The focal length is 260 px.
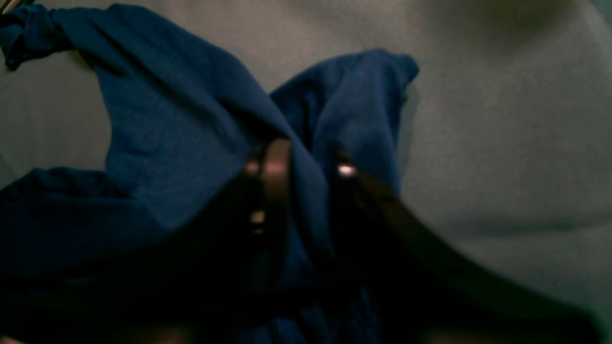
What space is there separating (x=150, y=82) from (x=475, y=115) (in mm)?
201

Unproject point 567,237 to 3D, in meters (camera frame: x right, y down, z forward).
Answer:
(0.116, 0.029, 0.114)

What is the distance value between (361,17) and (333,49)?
0.087ft

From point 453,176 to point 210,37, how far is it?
0.192 m

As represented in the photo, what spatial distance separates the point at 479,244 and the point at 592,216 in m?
0.047

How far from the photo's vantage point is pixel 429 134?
5.51 inches

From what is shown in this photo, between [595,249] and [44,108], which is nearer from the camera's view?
[595,249]

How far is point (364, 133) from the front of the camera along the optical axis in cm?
11.3

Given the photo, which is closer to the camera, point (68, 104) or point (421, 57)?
point (421, 57)

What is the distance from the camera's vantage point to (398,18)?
0.515 feet

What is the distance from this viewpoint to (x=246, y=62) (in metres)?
0.184

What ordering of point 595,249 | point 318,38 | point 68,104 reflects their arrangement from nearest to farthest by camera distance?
point 595,249, point 318,38, point 68,104

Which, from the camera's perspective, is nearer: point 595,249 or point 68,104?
point 595,249

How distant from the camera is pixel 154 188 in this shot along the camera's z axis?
165mm

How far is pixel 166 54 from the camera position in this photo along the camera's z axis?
0.176 meters

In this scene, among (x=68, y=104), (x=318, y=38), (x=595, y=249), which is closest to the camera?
(x=595, y=249)

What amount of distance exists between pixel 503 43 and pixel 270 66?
5.30 inches

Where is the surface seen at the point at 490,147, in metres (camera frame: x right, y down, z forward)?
(0.092, -0.012, 0.130)

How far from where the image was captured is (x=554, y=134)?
0.123 m

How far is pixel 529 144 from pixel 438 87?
5.1 cm

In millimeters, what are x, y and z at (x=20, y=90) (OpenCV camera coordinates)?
(-301, -86, 270)

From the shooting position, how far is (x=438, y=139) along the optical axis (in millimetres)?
138

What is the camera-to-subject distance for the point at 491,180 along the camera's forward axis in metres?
0.127
